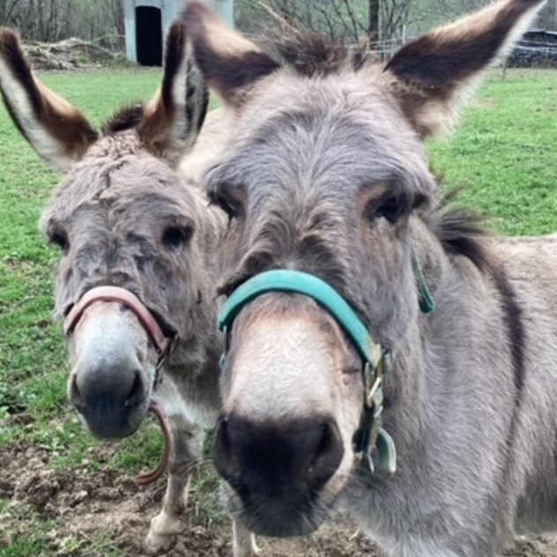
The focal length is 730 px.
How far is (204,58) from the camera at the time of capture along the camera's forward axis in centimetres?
242

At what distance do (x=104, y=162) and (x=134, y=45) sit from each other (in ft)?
104

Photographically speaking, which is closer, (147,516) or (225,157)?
(225,157)

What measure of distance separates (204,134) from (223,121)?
5.51 feet

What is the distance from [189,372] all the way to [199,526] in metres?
1.01

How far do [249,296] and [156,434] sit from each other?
3104 millimetres

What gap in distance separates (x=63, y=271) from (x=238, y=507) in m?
1.58

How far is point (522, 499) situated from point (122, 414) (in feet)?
4.87

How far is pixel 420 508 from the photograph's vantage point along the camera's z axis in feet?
7.82

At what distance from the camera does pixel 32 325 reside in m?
6.16

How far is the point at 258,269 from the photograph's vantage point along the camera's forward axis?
1.84m

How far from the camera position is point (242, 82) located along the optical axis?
2395 millimetres

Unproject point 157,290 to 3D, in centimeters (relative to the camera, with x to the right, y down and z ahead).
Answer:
(-49, 5, 293)

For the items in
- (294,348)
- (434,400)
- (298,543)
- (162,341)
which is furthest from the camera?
(298,543)

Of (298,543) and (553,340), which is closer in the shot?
(553,340)

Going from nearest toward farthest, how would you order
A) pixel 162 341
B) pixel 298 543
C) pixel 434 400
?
1. pixel 434 400
2. pixel 162 341
3. pixel 298 543

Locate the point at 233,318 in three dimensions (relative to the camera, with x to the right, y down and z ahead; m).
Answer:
(-0.12, 0.11, 1.92)

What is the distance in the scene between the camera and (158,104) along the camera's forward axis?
333cm

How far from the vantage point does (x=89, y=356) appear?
255 centimetres

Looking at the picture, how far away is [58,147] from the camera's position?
11.2ft

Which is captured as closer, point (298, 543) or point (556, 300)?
point (556, 300)

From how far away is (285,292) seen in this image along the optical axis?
175 cm

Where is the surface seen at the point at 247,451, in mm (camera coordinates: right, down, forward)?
(-68, 378, 1583)
